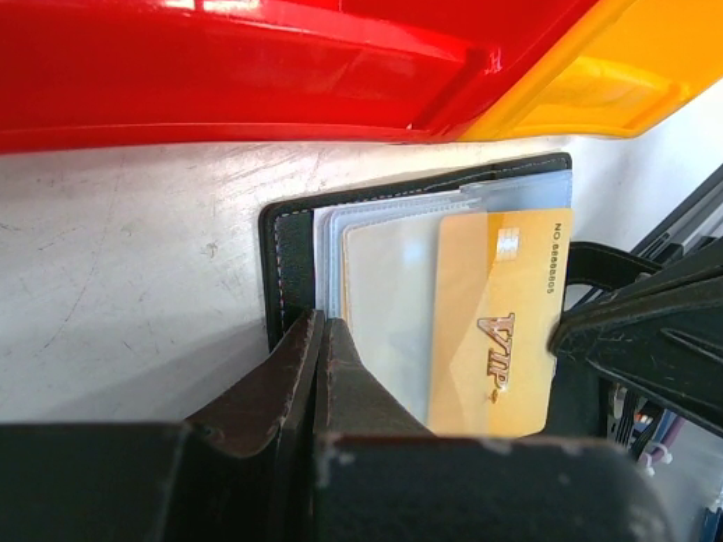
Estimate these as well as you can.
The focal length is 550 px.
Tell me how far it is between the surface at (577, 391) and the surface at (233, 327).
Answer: Around 8.8 inches.
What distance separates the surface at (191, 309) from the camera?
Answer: 5.0 inches from the camera.
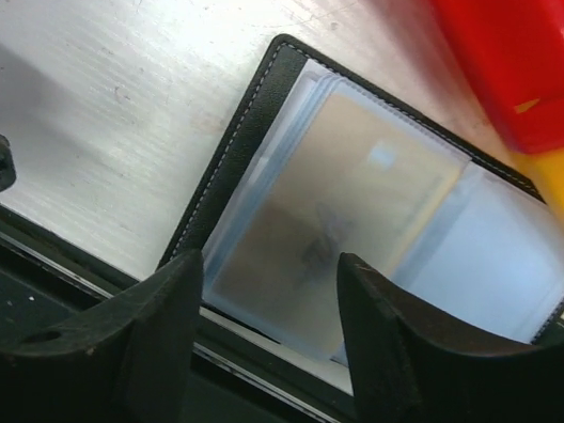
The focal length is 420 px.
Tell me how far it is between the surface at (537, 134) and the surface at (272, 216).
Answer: Around 3.4 inches.
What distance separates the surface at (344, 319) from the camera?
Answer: 5.5 inches from the camera.
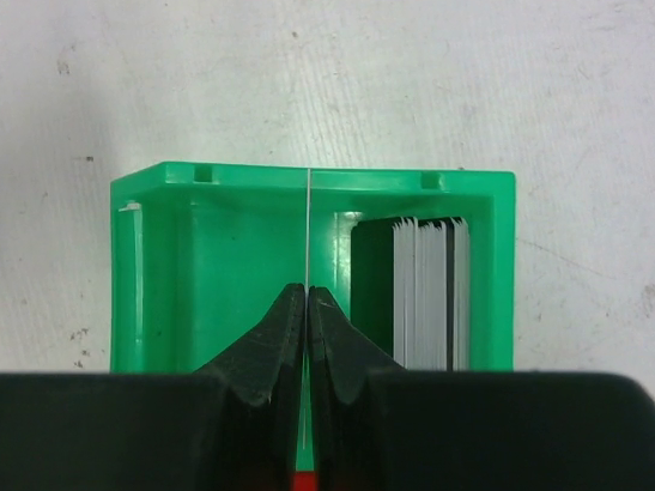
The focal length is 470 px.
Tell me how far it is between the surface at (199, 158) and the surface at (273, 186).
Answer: Around 3.6 inches.
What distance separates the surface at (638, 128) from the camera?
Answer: 10.7 inches from the camera.
